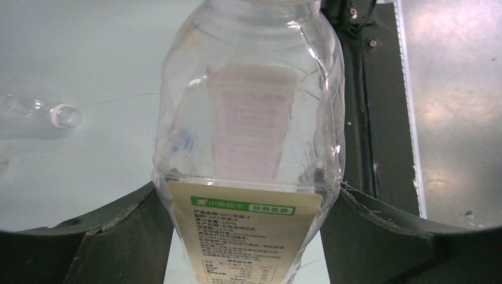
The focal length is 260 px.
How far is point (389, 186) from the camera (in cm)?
35.1
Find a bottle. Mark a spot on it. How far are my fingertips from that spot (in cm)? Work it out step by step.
Where the fingertips would meet: at (248, 172), depth ≈ 14.9 cm
Bottle: at (34, 109), depth ≈ 36.4 cm
Ahead = object depth - fingertip depth = 36.4 - 14.9 = 21.5 cm
Right of the fingertips ≈ -31.4 cm
Down from the fingertips ≈ -6.5 cm
Straight-line distance = sqrt(ahead^2 + right^2 + down^2) = sqrt(21.5^2 + (-31.4)^2 + (-6.5)^2) = 38.6 cm
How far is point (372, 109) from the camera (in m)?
0.368
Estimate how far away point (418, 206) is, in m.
0.348
